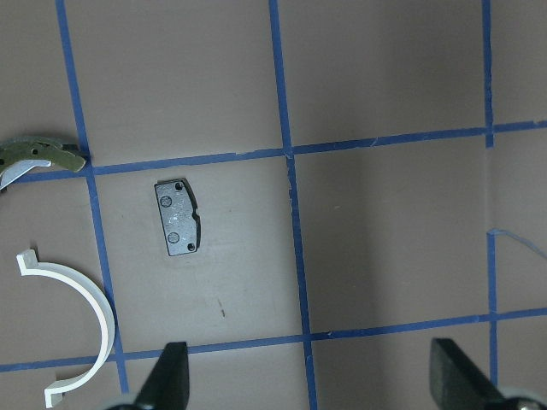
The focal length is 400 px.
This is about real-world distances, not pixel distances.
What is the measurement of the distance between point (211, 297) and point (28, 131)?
29.3 cm

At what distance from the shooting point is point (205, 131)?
466mm

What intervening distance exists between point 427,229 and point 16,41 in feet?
1.74

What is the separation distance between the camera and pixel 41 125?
46.1cm

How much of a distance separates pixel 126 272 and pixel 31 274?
0.12 metres

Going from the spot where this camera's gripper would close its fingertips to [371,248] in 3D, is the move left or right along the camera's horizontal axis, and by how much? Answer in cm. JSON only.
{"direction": "right", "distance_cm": 10.5}

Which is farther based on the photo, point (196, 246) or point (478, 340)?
point (478, 340)

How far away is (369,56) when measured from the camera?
0.46 metres

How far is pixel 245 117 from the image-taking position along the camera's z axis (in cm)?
46.5

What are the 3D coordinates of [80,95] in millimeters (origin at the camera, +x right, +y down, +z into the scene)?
(-228, -126, 457)

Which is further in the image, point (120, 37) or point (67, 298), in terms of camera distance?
point (67, 298)

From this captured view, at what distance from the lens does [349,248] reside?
1.608 feet

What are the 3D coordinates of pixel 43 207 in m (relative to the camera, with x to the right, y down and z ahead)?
(-0.282, 0.004, 0.475)

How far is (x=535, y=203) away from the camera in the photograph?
0.49m

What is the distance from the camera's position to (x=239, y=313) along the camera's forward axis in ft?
1.64

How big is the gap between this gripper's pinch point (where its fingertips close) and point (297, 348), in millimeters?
370

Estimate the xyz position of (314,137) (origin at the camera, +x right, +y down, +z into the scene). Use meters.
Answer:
(0.044, -0.080, 0.470)

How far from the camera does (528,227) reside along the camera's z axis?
0.49 m

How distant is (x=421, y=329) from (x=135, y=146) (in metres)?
0.42

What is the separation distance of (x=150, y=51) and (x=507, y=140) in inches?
17.06

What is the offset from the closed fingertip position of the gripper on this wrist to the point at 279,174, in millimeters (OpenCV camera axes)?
(-9, -94, 315)

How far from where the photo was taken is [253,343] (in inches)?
19.90

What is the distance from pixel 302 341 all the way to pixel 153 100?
34.8cm

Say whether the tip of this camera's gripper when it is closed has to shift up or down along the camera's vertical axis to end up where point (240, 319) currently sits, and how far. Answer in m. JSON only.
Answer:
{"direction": "down", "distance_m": 0.087}
